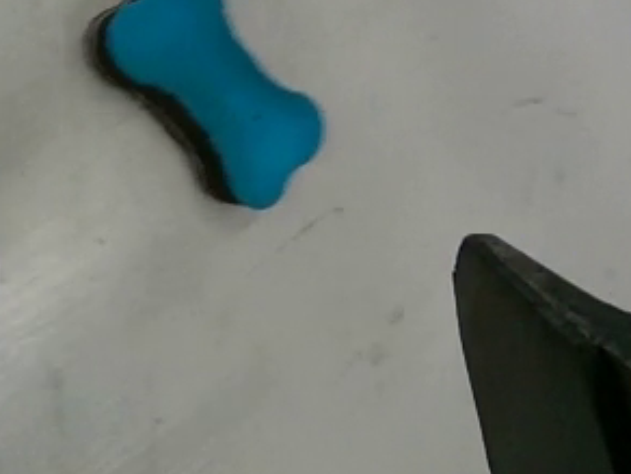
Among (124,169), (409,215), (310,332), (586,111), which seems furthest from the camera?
(586,111)

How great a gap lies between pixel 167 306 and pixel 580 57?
0.683 feet

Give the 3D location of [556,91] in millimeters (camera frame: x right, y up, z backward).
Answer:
(98, 60, -351)

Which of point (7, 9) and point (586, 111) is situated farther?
point (586, 111)

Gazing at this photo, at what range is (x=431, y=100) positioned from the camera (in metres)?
0.311

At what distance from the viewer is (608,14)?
366 millimetres

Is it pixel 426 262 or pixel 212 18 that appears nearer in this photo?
pixel 212 18

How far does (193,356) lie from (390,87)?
114mm

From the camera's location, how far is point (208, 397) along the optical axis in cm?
27.0

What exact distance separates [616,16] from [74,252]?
259 millimetres

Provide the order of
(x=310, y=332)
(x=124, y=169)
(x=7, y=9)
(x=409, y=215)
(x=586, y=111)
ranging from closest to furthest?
(x=7, y=9) → (x=124, y=169) → (x=310, y=332) → (x=409, y=215) → (x=586, y=111)

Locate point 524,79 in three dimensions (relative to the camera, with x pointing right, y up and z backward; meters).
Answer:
(0.082, 0.063, -0.339)

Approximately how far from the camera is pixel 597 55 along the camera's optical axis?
36.4cm

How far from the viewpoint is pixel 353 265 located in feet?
0.978

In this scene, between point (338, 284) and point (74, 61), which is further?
point (338, 284)

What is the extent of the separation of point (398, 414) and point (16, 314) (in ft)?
0.492

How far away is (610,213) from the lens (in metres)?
0.382

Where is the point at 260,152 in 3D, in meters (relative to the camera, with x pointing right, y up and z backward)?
(-0.016, 0.025, -0.245)

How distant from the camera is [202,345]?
266 millimetres

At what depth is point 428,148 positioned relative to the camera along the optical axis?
1.027ft

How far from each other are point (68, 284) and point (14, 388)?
3.1 centimetres

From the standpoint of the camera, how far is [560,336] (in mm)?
104

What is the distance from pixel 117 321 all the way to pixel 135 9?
9.0cm
